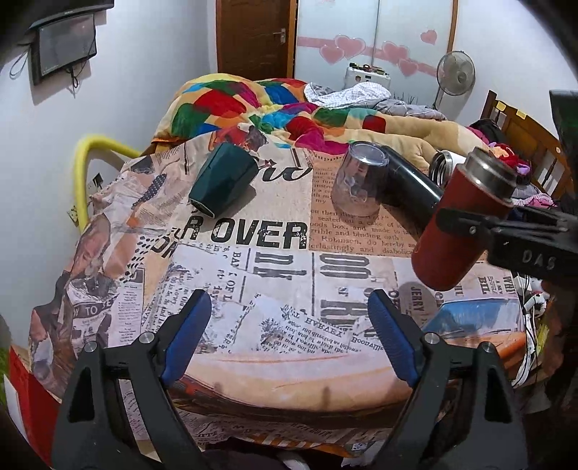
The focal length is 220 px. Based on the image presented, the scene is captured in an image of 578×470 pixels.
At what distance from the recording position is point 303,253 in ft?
0.848

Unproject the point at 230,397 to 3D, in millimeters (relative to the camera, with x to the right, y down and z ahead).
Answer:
(-55, 152, 159)

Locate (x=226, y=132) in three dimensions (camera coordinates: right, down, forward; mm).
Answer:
(-164, -258, 514)

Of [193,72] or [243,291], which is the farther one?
[193,72]

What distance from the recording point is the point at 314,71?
5.433 feet

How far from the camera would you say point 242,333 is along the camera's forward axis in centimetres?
19.9

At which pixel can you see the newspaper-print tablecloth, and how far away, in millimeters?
(274, 289), 230 millimeters

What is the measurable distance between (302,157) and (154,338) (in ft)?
1.718

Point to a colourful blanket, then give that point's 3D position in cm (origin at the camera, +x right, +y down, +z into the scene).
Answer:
[252,105], at (-13.7, -46.9, 71.4)

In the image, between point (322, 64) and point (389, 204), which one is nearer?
point (389, 204)

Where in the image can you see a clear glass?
(357, 178)

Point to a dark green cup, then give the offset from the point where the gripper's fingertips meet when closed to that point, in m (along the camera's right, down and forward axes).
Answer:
[222, 178], offset (-0.085, -0.103, 0.134)

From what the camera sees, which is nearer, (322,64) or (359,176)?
(359,176)

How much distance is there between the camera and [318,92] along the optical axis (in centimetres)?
88.4

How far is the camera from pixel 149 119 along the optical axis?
1.284 metres

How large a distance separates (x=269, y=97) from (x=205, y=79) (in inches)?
11.64

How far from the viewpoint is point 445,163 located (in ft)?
0.925

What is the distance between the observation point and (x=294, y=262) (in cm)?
25.2

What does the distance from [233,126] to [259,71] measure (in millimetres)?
2365

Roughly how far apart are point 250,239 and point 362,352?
0.183 m

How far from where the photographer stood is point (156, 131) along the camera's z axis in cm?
66.9

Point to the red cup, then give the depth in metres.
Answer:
(442, 259), 0.153 metres
